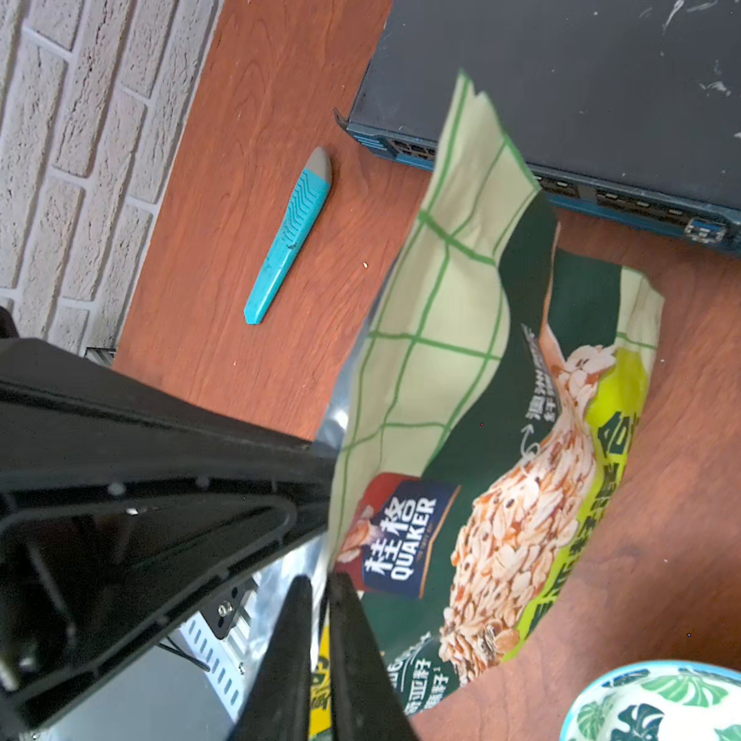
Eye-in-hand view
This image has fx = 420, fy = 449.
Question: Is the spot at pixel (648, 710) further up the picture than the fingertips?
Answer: no

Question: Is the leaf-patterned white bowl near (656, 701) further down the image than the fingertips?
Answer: yes

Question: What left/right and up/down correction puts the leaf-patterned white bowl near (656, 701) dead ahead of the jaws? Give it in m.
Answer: right by 0.163 m, then down by 0.143 m

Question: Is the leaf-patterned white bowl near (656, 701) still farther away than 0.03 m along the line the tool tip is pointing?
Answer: yes

